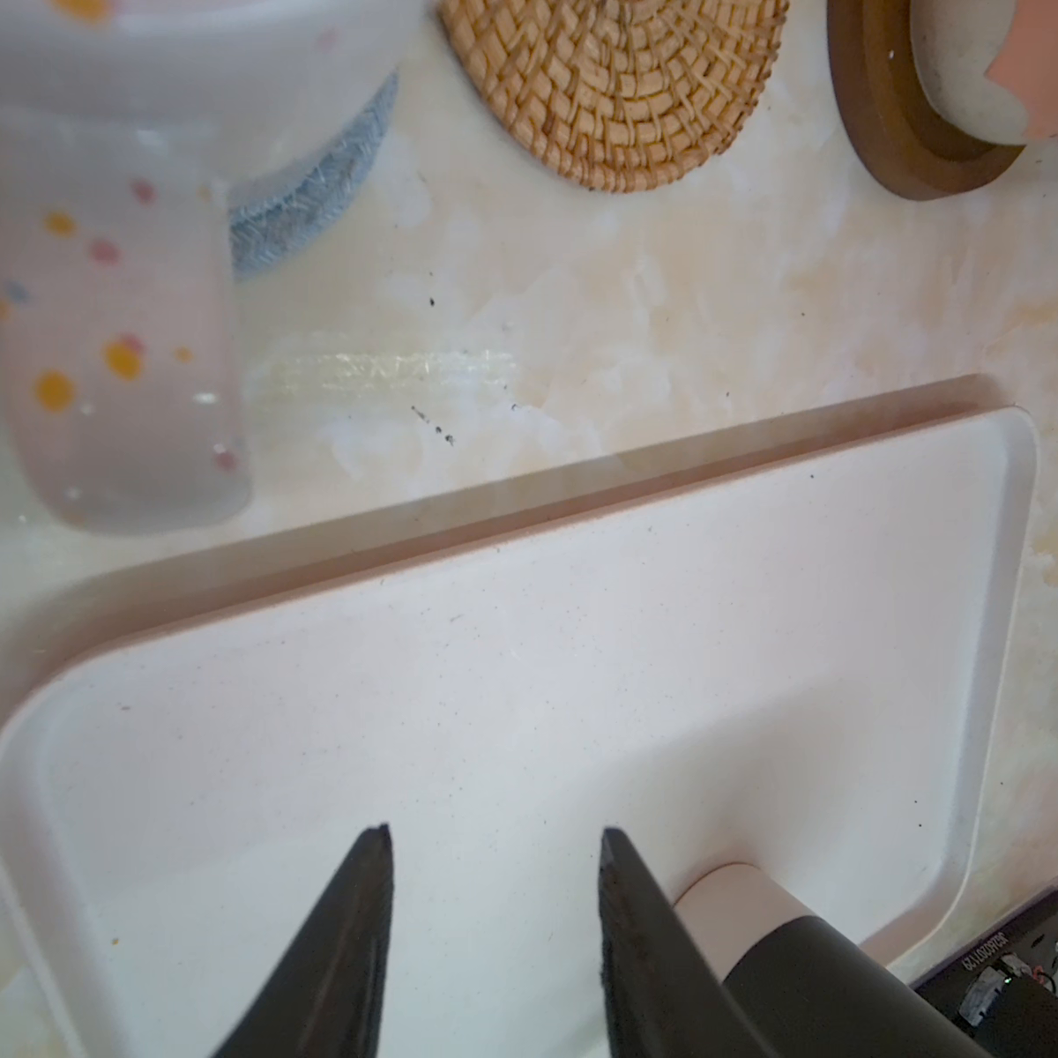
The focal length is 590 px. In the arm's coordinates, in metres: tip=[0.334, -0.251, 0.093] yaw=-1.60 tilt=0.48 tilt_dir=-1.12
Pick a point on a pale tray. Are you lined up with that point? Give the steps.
Pale tray: at (485, 640)
Going straight down, the gripper lands at: (379, 649)
Error right in the picture ≈ 0.031 m
Error up in the picture ≈ -0.003 m
Picture right, in the arm's axes = (cos(yaw), sin(yaw)) = (cos(-1.60), sin(-1.60)) = (-0.029, -1.000)
Picture up, in the arm's axes = (-sin(yaw), cos(yaw)) = (1.000, -0.029)
Move = error right × picture right + error up × picture up = 0.031 × (-0.029, -1.000) + (-0.003) × (1.000, -0.029) = (-0.004, -0.031) m
Goal = tip + move = (0.334, -0.251) + (-0.004, -0.031) = (0.330, -0.282) m
Distance to move = √((-0.004)² + (-0.031)²) = 0.031 m
Lined up (within 0.02 m)? 0.031 ≥ 0.02, so no
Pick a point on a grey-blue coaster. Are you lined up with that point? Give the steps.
Grey-blue coaster: at (300, 194)
Going straight down, the gripper lands at: (379, 649)
Error right in the picture ≈ -0.013 m
Error up in the picture ≈ 0.105 m
Picture right, in the arm's axes = (cos(yaw), sin(yaw)) = (cos(-1.60), sin(-1.60)) = (-0.029, -1.000)
Picture up, in the arm's axes = (-sin(yaw), cos(yaw)) = (1.000, -0.029)
Move = error right × picture right + error up × picture up = -0.013 × (-0.029, -1.000) + 0.105 × (1.000, -0.029) = (0.105, 0.010) m
Goal = tip + move = (0.334, -0.251) + (0.105, 0.010) = (0.439, -0.241) m
Distance to move = √(0.105² + 0.010²) = 0.105 m
Lined up (within 0.02 m)? 0.105 ≥ 0.02, so no
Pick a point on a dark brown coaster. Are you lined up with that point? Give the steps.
Dark brown coaster: at (887, 138)
Going straight down, the gripper lands at: (379, 649)
Error right in the picture ≈ 0.164 m
Error up in the picture ≈ 0.134 m
Picture right, in the arm's axes = (cos(yaw), sin(yaw)) = (cos(-1.60), sin(-1.60)) = (-0.029, -1.000)
Picture up, in the arm's axes = (-sin(yaw), cos(yaw)) = (1.000, -0.029)
Move = error right × picture right + error up × picture up = 0.164 × (-0.029, -1.000) + 0.134 × (1.000, -0.029) = (0.129, -0.168) m
Goal = tip + move = (0.334, -0.251) + (0.129, -0.168) = (0.463, -0.419) m
Distance to move = √(0.129² + (-0.168)²) = 0.212 m
Lined up (within 0.02 m)? 0.212 ≥ 0.02, so no
